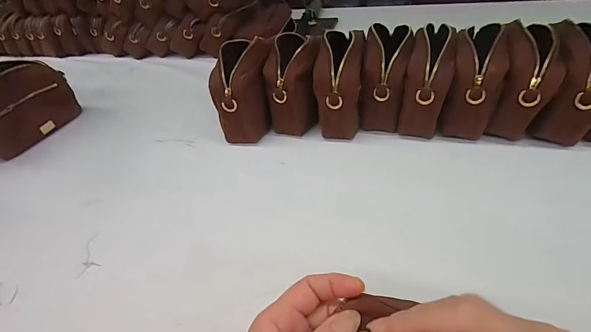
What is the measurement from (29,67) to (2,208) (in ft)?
0.868

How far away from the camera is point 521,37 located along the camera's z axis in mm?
514

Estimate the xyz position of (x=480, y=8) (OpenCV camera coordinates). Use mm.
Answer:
(591, -503, 1149)

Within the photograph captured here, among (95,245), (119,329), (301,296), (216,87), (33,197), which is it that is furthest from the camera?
(33,197)

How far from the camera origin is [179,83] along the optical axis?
37.03 inches

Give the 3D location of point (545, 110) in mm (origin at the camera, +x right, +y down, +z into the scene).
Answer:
(339, -75, 488)

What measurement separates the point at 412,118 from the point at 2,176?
0.712m

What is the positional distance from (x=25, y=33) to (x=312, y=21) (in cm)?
89.1

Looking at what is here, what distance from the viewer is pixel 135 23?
96.9 centimetres

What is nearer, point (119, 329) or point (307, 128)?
point (119, 329)

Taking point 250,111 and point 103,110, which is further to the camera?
point 103,110

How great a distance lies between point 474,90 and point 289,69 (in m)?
0.262

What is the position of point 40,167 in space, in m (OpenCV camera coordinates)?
(-0.481, 0.003, 0.680)

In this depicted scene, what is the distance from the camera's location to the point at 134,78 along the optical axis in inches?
37.43

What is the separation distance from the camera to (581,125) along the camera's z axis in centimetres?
47.9

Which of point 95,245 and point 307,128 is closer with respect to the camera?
point 95,245

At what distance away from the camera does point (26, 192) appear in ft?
2.147

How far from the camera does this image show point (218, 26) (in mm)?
897

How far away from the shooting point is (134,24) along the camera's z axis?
0.973 metres

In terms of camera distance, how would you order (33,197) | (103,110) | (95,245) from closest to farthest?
(95,245) → (33,197) → (103,110)

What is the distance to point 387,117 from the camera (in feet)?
1.824

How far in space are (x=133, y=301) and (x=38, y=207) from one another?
37.7cm

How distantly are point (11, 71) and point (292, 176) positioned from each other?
1.804 ft
